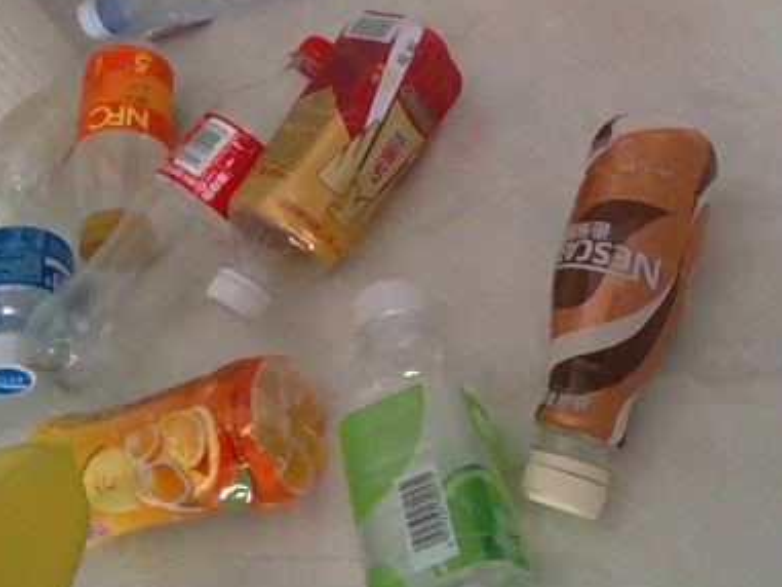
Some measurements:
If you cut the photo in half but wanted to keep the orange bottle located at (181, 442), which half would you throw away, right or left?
right
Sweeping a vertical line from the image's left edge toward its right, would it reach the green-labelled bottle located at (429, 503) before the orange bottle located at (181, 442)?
no
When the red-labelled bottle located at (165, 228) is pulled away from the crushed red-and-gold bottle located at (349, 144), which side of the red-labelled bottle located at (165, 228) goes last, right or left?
right
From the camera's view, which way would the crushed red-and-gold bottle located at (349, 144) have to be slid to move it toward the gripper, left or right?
right
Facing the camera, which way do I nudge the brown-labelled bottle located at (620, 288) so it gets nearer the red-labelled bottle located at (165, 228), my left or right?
right
